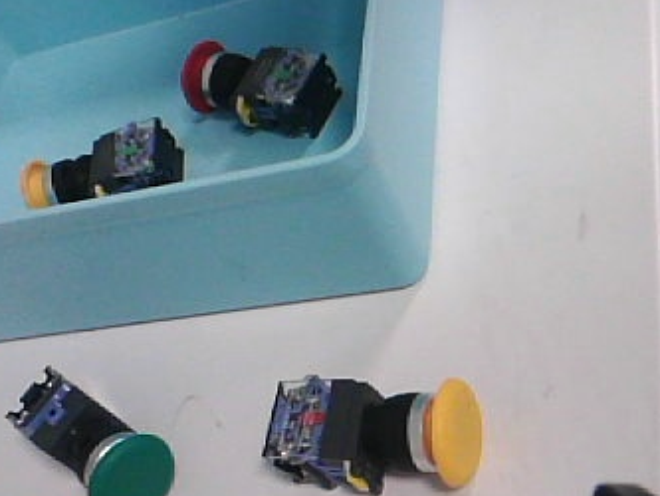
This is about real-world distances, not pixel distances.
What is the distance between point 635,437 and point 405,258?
0.11 metres

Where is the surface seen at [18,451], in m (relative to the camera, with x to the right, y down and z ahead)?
(-0.142, 0.093, 0.448)

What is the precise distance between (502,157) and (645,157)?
2.36 inches

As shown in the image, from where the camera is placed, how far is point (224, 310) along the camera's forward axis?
0.44 metres

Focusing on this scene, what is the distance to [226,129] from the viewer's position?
495mm

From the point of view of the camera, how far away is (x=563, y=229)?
391mm

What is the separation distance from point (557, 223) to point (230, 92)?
0.18 m

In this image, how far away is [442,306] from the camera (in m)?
0.40

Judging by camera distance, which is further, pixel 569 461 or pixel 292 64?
pixel 292 64

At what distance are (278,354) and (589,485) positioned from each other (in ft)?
0.47

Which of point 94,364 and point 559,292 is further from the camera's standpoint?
point 94,364

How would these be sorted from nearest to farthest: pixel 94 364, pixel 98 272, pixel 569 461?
pixel 569 461 → pixel 98 272 → pixel 94 364

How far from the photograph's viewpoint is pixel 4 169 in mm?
552

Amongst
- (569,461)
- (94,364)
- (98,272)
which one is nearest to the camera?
(569,461)

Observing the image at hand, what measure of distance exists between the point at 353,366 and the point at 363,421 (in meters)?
0.06

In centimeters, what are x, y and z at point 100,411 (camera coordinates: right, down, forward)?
(-9.2, 6.6, 39.2)

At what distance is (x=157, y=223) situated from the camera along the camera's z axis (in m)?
0.37

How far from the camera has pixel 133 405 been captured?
17.11 inches

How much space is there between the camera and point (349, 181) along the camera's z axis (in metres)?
0.33

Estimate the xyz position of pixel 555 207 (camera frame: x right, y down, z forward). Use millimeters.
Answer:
(93, -17, 398)

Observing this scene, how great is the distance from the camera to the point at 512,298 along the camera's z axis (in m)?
0.39

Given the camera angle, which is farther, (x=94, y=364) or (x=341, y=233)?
(x=94, y=364)

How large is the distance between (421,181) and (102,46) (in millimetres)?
262
